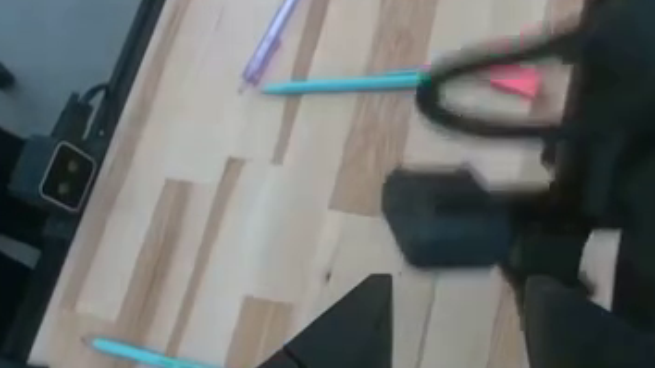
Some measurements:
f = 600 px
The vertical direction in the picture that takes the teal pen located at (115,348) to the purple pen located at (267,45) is up.
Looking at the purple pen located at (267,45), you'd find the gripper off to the right in this shot.
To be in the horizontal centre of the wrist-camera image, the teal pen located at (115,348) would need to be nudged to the right.
